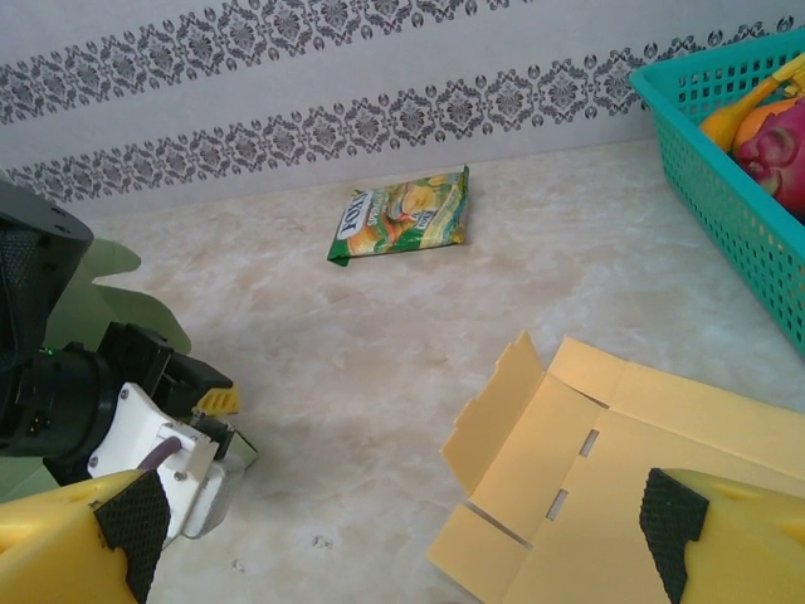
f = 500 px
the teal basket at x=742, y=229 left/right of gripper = Right.
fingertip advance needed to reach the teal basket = 24.9 centimeters.
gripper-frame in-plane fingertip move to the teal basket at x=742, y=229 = Right 22.8 centimeters, down 2.3 centimeters.
